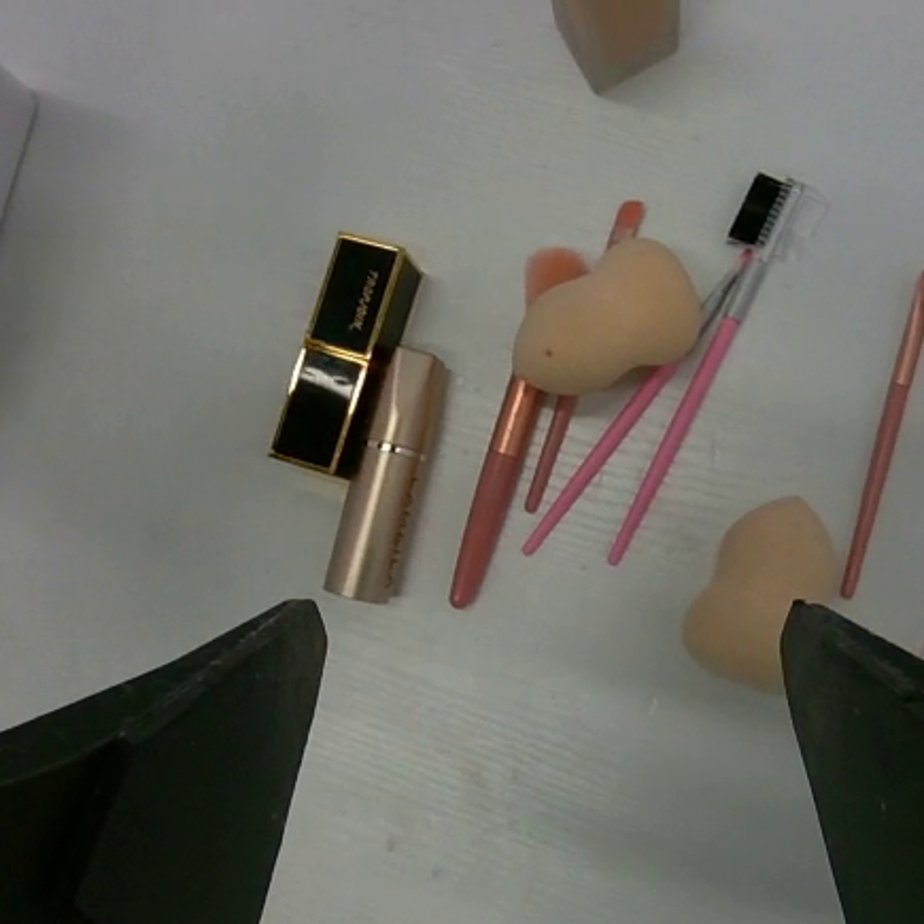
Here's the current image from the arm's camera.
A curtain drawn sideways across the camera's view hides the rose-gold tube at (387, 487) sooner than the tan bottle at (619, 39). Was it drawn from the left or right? left
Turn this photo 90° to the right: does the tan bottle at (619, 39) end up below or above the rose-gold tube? below
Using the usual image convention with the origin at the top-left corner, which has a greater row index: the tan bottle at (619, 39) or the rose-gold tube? the rose-gold tube
